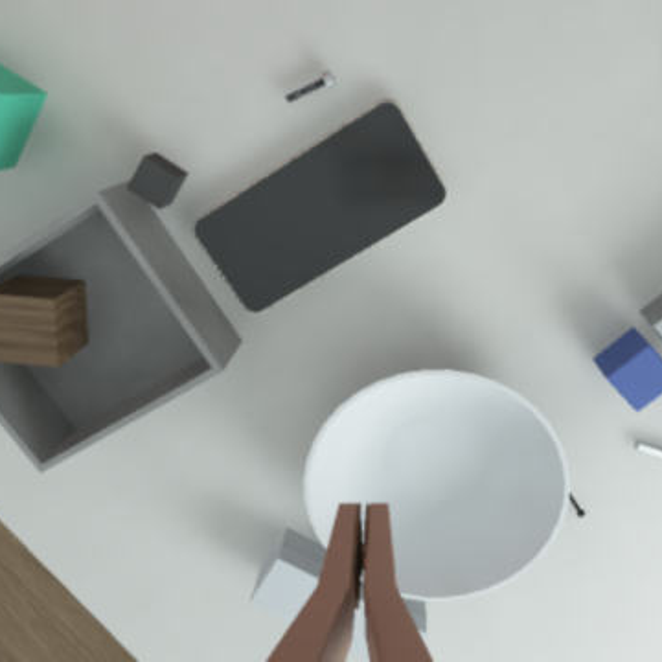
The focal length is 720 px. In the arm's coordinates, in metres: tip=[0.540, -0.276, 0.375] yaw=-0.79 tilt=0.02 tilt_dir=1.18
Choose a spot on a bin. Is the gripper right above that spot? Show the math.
Bin: pixel (120, 328)
Where the gripper would land: (391, 249)
Error right in the image: about -0.177 m
Error up in the image: about -0.047 m
Image right, in the arm's axes = (cos(yaw), sin(yaw)) = (cos(-0.79), sin(-0.79)) = (0.704, -0.710)
Image up, in the arm's axes = (-sin(yaw), cos(yaw)) = (0.710, 0.704)
Move = error right * image right + error up * image up = -0.177 * (0.704, -0.710) + (-0.047) * (0.710, 0.704) = (-0.158, 0.093) m
Goal = tip + move = (0.540, -0.276) + (-0.158, 0.093) = (0.382, -0.183) m
Distance to move = sqrt((-0.158)^2 + 0.093^2) = 0.183 m
Lined up (within 0.02 m)? 0.183 >= 0.02, so no
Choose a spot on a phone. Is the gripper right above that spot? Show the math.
Phone: pixel (322, 206)
Where the gripper would land: (391, 249)
Error right in the image: about -0.040 m
Error up in the image: about 0.028 m
Image right, in the arm's axes = (cos(yaw), sin(yaw)) = (cos(-0.79), sin(-0.79)) = (0.704, -0.710)
Image up, in the arm's axes = (-sin(yaw), cos(yaw)) = (0.710, 0.704)
Move = error right * image right + error up * image up = -0.040 * (0.704, -0.710) + 0.028 * (0.710, 0.704) = (-0.008, 0.048) m
Goal = tip + move = (0.540, -0.276) + (-0.008, 0.048) = (0.532, -0.228) m
Distance to move = sqrt((-0.008)^2 + 0.048^2) = 0.049 m
Lined up (within 0.02 m)? 0.049 >= 0.02, so no
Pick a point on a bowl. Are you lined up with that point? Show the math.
Bowl: pixel (444, 479)
Where the gripper would land: (391, 249)
Error right in the image: about 0.033 m
Error up in the image: about -0.159 m
Image right, in the arm's axes = (cos(yaw), sin(yaw)) = (cos(-0.79), sin(-0.79)) = (0.704, -0.710)
Image up, in the arm's axes = (-sin(yaw), cos(yaw)) = (0.710, 0.704)
Move = error right * image right + error up * image up = 0.033 * (0.704, -0.710) + (-0.159) * (0.710, 0.704) = (-0.090, -0.135) m
Goal = tip + move = (0.540, -0.276) + (-0.090, -0.135) = (0.450, -0.411) m
Distance to move = sqrt((-0.090)^2 + (-0.135)^2) = 0.162 m
Lined up (within 0.02 m)? 0.162 >= 0.02, so no
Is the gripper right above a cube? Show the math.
Cube: pixel (157, 181)
Where the gripper would land: (391, 249)
Error right in the image: about -0.133 m
Error up in the image: about 0.047 m
Image right, in the arm's axes = (cos(yaw), sin(yaw)) = (cos(-0.79), sin(-0.79)) = (0.704, -0.710)
Image up, in the arm's axes = (-sin(yaw), cos(yaw)) = (0.710, 0.704)
Move = error right * image right + error up * image up = -0.133 * (0.704, -0.710) + 0.047 * (0.710, 0.704) = (-0.060, 0.128) m
Goal = tip + move = (0.540, -0.276) + (-0.060, 0.128) = (0.480, -0.148) m
Distance to move = sqrt((-0.060)^2 + 0.128^2) = 0.141 m
Lined up (within 0.02 m)? 0.141 >= 0.02, so no
